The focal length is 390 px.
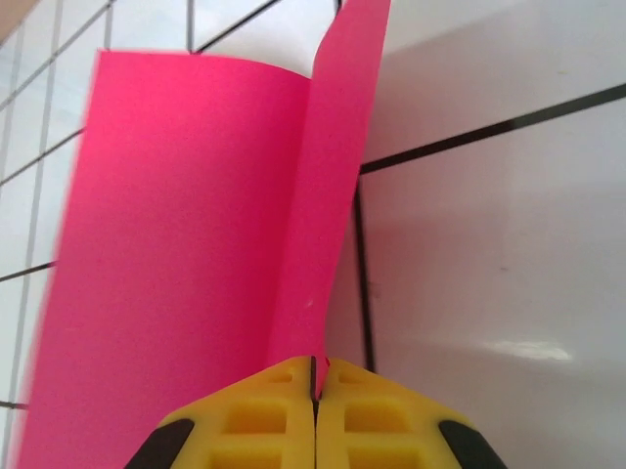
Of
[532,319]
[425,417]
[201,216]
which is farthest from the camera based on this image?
[201,216]

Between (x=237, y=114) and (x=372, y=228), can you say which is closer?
(x=372, y=228)

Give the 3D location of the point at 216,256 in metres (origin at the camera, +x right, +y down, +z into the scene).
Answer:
(-0.037, 0.008, 0.152)

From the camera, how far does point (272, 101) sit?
0.521 feet

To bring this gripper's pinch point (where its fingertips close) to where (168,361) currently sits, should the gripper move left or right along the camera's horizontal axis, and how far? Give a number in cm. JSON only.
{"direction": "left", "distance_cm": 5.7}

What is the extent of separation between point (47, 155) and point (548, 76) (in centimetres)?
36.4

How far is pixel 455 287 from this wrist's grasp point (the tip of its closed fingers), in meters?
0.051

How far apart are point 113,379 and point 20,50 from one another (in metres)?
0.448

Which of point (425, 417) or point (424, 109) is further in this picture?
point (424, 109)

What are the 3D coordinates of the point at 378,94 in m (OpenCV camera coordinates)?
(0.025, -0.053, 0.143)

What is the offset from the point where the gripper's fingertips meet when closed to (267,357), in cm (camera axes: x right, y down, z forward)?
(-1.8, 1.2, 5.6)

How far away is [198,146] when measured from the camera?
156mm

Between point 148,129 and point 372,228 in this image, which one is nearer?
point 372,228

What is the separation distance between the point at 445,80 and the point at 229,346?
0.124m

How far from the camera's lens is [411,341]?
0.398ft

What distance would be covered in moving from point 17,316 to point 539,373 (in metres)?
0.364

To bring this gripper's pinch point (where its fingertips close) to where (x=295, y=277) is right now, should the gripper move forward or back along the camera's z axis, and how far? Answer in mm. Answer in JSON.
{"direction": "forward", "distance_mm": 46}

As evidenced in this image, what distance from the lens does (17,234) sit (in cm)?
33.8

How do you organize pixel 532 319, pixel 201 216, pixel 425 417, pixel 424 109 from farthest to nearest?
pixel 201 216 → pixel 424 109 → pixel 532 319 → pixel 425 417

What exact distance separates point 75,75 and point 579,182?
1.191 feet

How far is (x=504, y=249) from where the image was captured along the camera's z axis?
0.362 ft

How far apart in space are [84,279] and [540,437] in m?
0.162

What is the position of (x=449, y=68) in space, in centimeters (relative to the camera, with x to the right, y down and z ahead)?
(4.6, -5.6, 12.9)

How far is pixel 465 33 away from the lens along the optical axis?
127 millimetres

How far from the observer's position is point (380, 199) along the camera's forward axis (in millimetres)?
136

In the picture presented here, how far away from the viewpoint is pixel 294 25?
17.5cm

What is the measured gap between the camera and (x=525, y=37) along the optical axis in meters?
0.116
